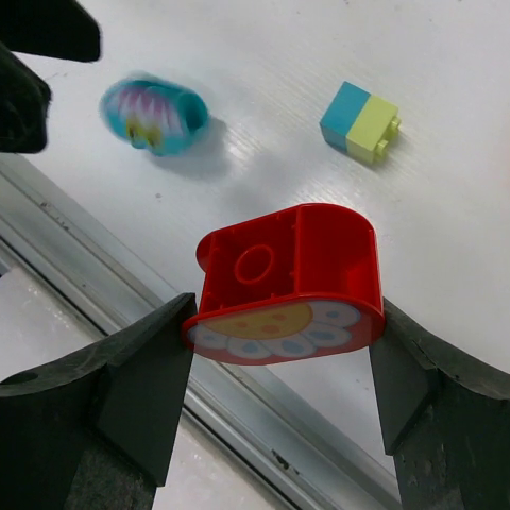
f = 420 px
please estimate depth for the teal rounded lego at pixel (158, 116)
Give it in centimetres. Return JSON. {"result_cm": 26.6}
Grasp planning: width of the teal-and-lime brick at pixel (359, 122)? Give it in centimetres. Return JSON. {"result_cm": 4.3}
For this image, determine the depth of the teal-and-lime brick at pixel (359, 122). Give it in centimetres. Return JSON. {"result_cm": 25.5}
